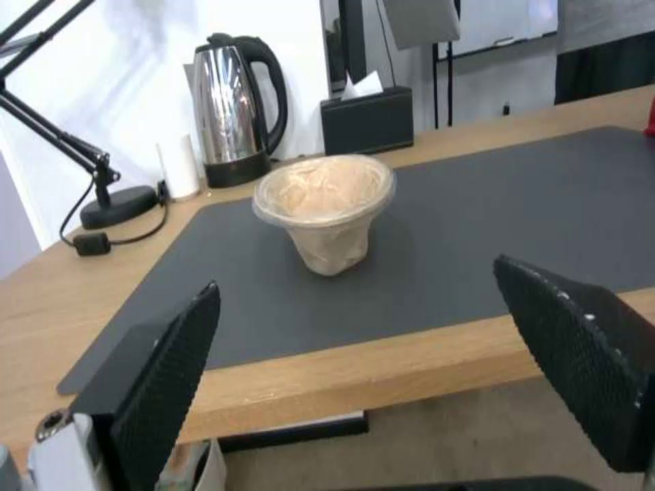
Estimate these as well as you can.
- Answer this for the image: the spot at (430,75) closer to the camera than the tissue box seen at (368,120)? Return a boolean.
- false
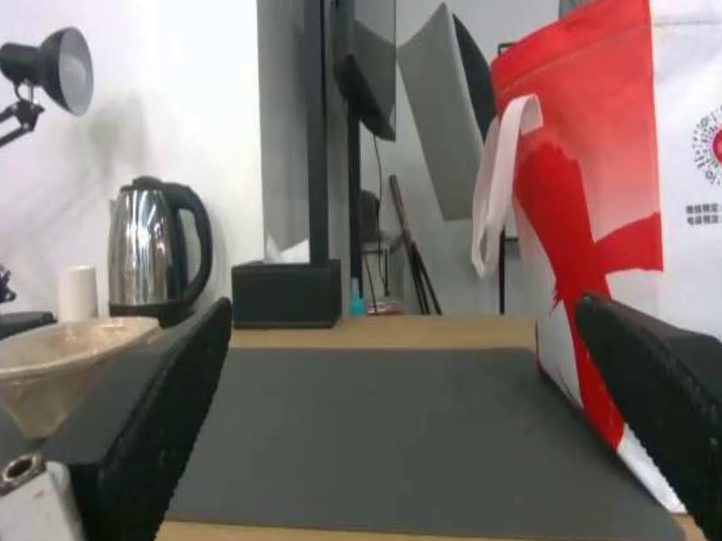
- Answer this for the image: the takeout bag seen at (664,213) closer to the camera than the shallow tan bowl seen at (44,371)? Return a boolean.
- true
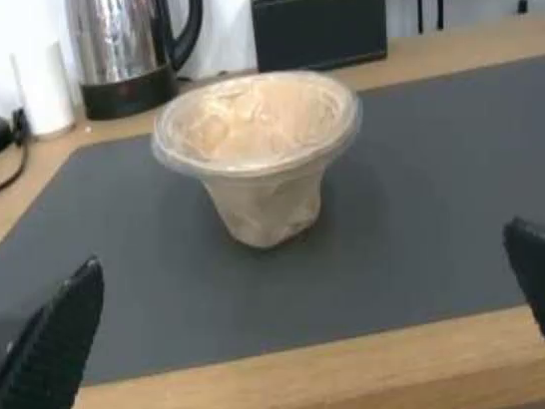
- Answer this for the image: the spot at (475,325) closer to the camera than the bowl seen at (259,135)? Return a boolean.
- true
